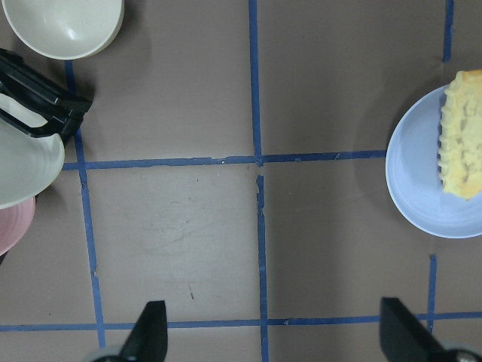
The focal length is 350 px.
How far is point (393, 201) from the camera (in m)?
0.48
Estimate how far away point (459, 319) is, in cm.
50.5
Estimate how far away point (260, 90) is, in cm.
45.4
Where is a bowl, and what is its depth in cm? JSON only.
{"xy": [62, 29], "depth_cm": 43.8}
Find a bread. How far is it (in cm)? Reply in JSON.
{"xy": [461, 137], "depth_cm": 43.0}
